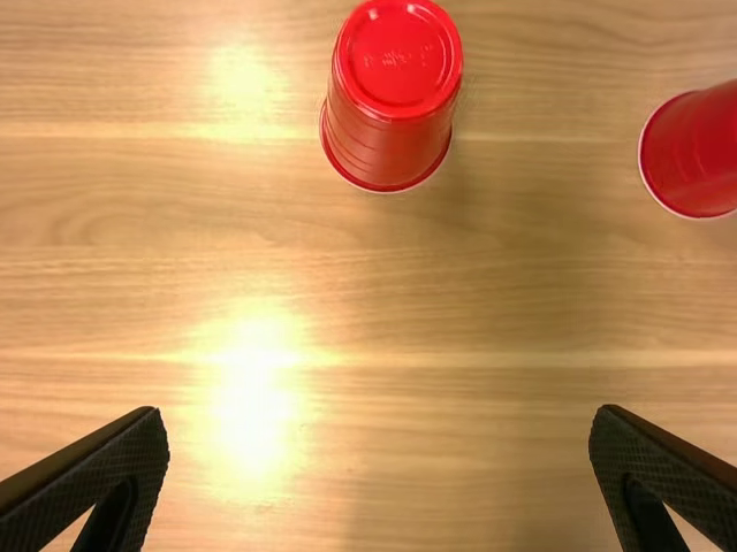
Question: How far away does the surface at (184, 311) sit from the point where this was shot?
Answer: Approximately 12.6 in

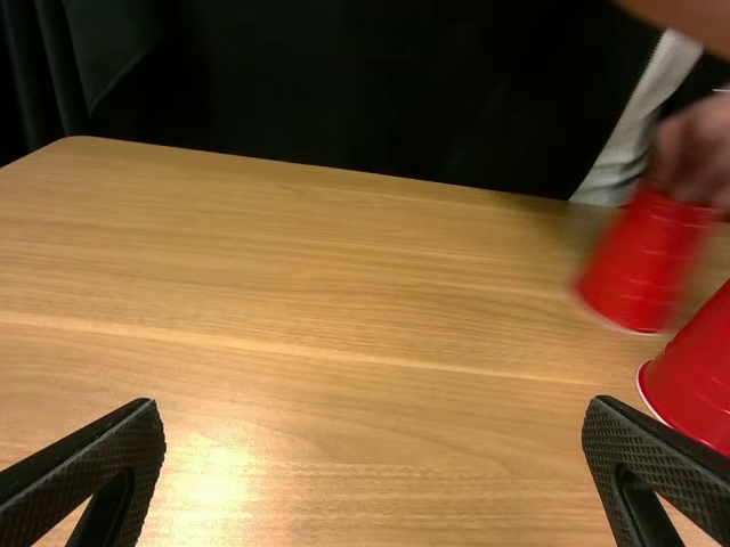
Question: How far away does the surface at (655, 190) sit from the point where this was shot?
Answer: Approximately 13.2 in

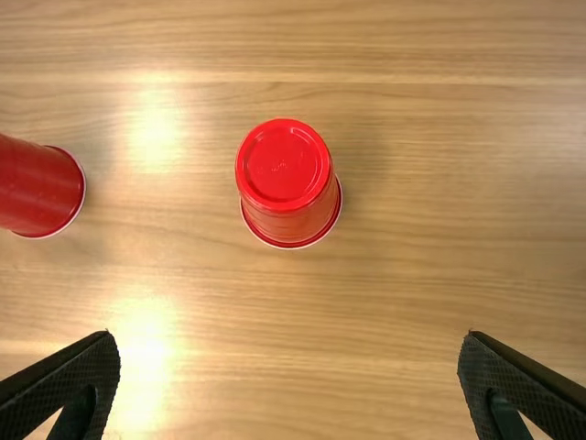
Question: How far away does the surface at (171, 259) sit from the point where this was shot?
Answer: Approximately 13.3 in

